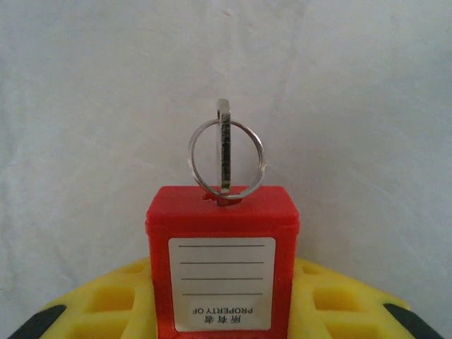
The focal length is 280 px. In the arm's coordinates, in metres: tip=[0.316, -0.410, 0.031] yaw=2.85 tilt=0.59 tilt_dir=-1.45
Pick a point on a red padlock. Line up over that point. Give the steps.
Red padlock: at (222, 261)
Spot straight below the gripper: (231, 267)
Offset right in the picture ≈ 0.006 m (measured in the arm's xy plane; from this camera angle, the point appears left of the landing spot)
Offset up in the picture ≈ 0.011 m
Picture right, in the arm's axes = (cos(yaw), sin(yaw)) = (cos(2.85), sin(2.85)) = (-0.958, 0.287)
Picture up, in the arm's axes = (-sin(yaw), cos(yaw)) = (-0.287, -0.958)
Move = offset right * picture right + offset up * picture up = 0.006 * (-0.958, 0.287) + 0.011 * (-0.287, -0.958) = (-0.009, -0.009) m
Goal = tip + move = (0.316, -0.410) + (-0.009, -0.009) = (0.307, -0.419) m
Distance to move = sqrt((-0.009)^2 + (-0.009)^2) = 0.013 m
Lined up to begin with (within 0.02 m)? 0.013 < 0.02, so yes
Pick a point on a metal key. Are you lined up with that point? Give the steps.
Metal key: at (224, 152)
Spot straight below the gripper: (231, 267)
Offset right in the picture ≈ 0.009 m (measured in the arm's xy plane; from this camera angle, the point appears left of the landing spot)
Offset up in the picture ≈ 0.037 m
Picture right, in the arm's axes = (cos(yaw), sin(yaw)) = (cos(2.85), sin(2.85)) = (-0.958, 0.287)
Picture up, in the arm's axes = (-sin(yaw), cos(yaw)) = (-0.287, -0.958)
Move = offset right * picture right + offset up * picture up = 0.009 * (-0.958, 0.287) + 0.037 * (-0.287, -0.958) = (-0.019, -0.033) m
Goal = tip + move = (0.316, -0.410) + (-0.019, -0.033) = (0.297, -0.443) m
Distance to move = sqrt((-0.019)^2 + (-0.033)^2) = 0.038 m
Lined up (within 0.02 m)? 0.038 >= 0.02, so no
